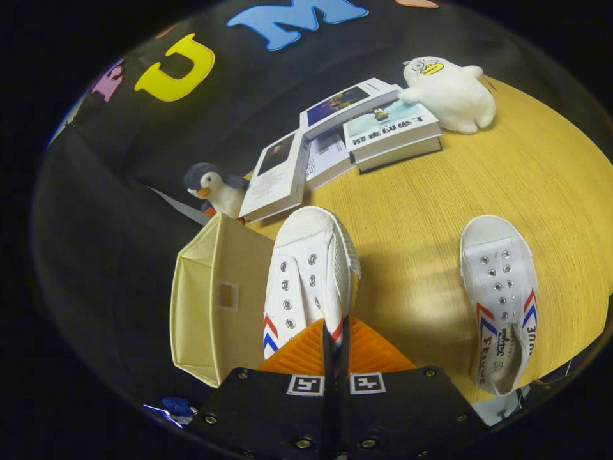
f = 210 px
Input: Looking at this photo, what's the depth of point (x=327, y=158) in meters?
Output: About 0.430 metres from the camera.
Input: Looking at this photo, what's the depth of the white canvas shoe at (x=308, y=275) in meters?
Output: About 0.150 metres from the camera.
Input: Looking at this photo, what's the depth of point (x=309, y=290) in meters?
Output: About 0.144 metres from the camera.
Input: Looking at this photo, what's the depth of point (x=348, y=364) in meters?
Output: About 0.079 metres from the camera.
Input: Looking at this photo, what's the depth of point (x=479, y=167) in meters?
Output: About 0.231 metres from the camera.
